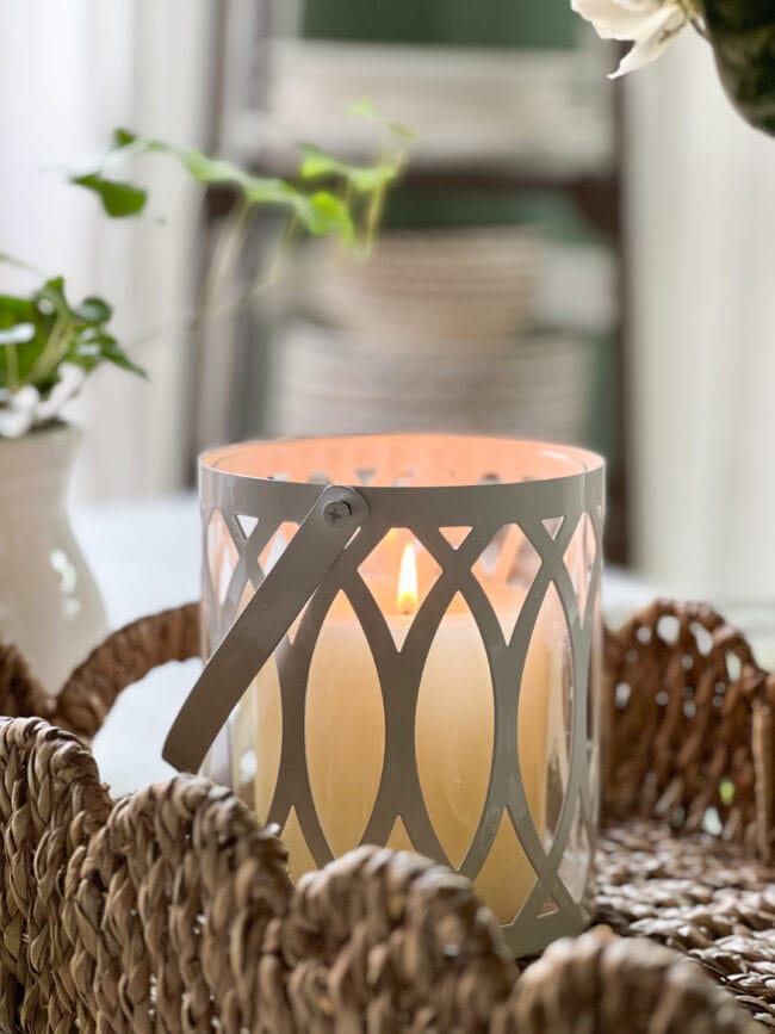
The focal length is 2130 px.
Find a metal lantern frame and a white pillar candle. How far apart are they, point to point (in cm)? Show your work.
Metal lantern frame: at (401, 668), depth ~ 73.6 cm
White pillar candle: at (435, 737), depth ~ 75.7 cm
Offset in the image plane ~ 2.9 cm
Depth offset = 75.7 - 73.6 = 2.1 cm
Distance = sqrt(offset in the image plane**2 + depth offset**2) = sqrt(2.9**2 + 2.1**2) = 3.6 cm
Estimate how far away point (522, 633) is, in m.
0.751
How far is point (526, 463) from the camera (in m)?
0.868
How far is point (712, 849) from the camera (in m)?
0.894
